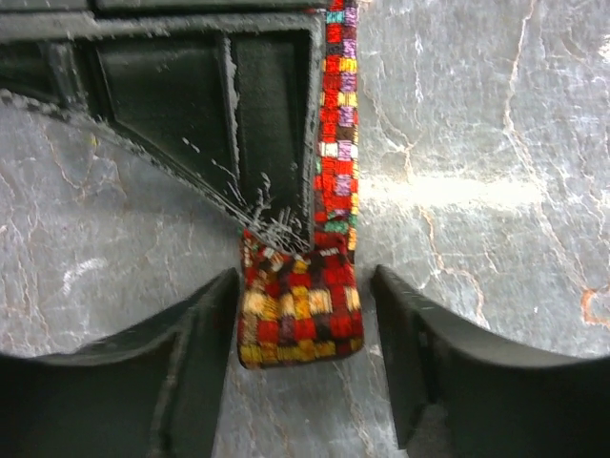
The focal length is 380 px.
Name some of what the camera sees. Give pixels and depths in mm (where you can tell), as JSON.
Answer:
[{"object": "long narrow fabric tie", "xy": [335, 124]}, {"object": "roll", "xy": [300, 310], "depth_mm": 109}]

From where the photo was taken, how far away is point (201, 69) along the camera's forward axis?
99 mm

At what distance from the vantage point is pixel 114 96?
0.097 metres

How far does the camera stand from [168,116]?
0.340 ft

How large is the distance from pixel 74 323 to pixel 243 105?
0.121m

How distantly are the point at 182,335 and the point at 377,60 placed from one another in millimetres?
137

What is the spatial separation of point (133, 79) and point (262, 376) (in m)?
0.116

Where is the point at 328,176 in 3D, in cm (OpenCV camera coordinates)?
(0.7, -2.1, 14.5)

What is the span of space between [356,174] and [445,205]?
0.128ft

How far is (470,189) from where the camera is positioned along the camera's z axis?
0.510 ft

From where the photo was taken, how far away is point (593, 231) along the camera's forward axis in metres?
0.153

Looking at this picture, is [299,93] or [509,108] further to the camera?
[509,108]

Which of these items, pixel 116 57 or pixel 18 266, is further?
pixel 18 266

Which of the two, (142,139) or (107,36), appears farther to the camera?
(142,139)

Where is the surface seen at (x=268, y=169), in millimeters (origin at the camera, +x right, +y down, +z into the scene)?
(-13, -19, 120)

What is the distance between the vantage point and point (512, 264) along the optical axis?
15.3cm

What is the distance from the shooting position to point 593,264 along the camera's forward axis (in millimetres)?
152

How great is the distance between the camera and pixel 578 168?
15.5cm
